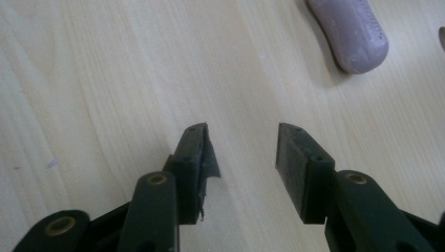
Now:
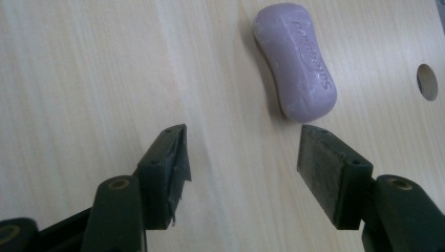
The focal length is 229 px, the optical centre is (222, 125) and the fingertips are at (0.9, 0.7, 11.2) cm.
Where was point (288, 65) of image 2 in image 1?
[345, 20]
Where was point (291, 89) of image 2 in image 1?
[350, 42]
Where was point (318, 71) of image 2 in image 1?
[372, 24]
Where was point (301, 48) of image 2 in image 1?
[356, 4]
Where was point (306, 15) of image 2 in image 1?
out of view
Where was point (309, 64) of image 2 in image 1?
[364, 17]
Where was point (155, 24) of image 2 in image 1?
out of view
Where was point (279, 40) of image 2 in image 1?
[335, 0]
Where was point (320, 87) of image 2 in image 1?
[376, 37]
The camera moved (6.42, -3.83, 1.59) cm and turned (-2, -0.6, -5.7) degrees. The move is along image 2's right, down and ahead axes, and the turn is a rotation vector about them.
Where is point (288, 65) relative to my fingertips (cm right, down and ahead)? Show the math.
Same point in image 1: (345, 20)
Lens distortion: small
Corrected for the turn = (345, 20) rotated by (2, 0.6, 5.7) degrees = (361, 23)
Parallax in x = 361 − 288 = 73 px
Pixels from centre = 361 − 222 = 139 px
Depth = (focal length × move right − pixels from centre × move ahead) ÷ parallax = (229 × 6.42 − 139 × 1.59) ÷ 73 = (1470.18 − 221.01) ÷ 73 = 1249.17 ÷ 73 = 17.1 cm
Right of the camera = (x − centre x) × depth ÷ focal length = (288 − 222) × 17.1 ÷ 229 = 4.9 cm
Down from the camera = (y − centre y) × depth ÷ focal length = (65 − 125) × 17.1 ÷ 229 = -4.5 cm
From the fingertips = (right, down, depth) − fingertips = (4.9, -4.5, 17.1) − (0.9, 0.7, 11.2) = (4.0, -5.2, 5.9) cm
Between the fingers? no
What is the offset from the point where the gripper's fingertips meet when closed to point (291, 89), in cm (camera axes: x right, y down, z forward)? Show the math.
Same point in image 1: (350, 42)
Lens distortion: small
Corrected for the turn = (350, 42) rotated by (2, 0.6, 5.7) degrees = (363, 46)
Parallax in x = 363 − 291 = 72 px
Pixels from centre = 363 − 222 = 141 px
Depth = (focal length × move right − pixels from centre × move ahead) ÷ parallax = (229 × 6.42 − 141 × 1.59) ÷ 72 = (1470.18 − 224.19) ÷ 72 = 1245.99 ÷ 72 = 17.3 cm
Right of the camera = (x − centre x) × depth ÷ focal length = (291 − 222) × 17.3 ÷ 229 = 5.2 cm
Down from the camera = (y − centre y) × depth ÷ focal length = (89 − 125) × 17.3 ÷ 229 = -2.7 cm
From the fingertips = (right, down, depth) − fingertips = (5.2, -2.7, 17.3) − (0.9, 0.7, 11.2) = (4.3, -3.4, 6.1) cm
Between the fingers? no
